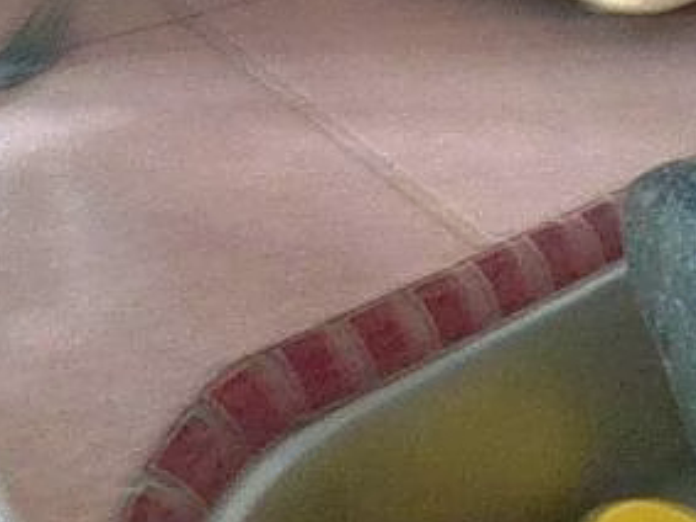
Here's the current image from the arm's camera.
**State how much farther from the camera the point at (261,104) is than the point at (416,444).**
7 cm

**So how far away from us is the point at (65,247) in this picture?**
27 cm

**Need depth of the point at (99,257) from the camera.**
26 cm

**distance the point at (99,257) and the point at (416,444)**
10 cm

**Please compute the straight-line distance between the point at (65,247) and the point at (75,427).**
7 cm

**Need to know the nearer one: the point at (564,180) or the point at (75,427).**
the point at (75,427)

